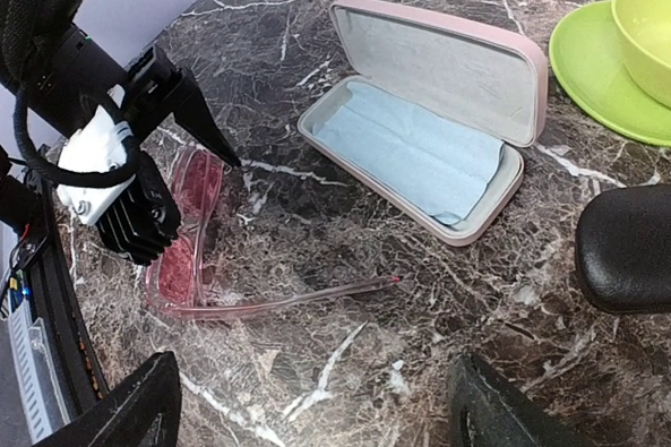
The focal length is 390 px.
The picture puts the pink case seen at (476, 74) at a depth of 0.210 m.
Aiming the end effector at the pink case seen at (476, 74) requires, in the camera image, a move up.
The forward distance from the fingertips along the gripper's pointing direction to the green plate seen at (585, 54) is 0.182 m.
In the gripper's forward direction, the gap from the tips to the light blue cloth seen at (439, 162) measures 0.156 m.
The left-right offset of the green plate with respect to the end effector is 0.200 m to the right.
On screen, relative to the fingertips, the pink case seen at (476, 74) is higher.
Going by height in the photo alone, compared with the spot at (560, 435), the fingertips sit higher.
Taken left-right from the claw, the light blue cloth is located 0.080 m to the right.
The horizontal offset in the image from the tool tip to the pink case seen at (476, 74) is 0.097 m to the right.
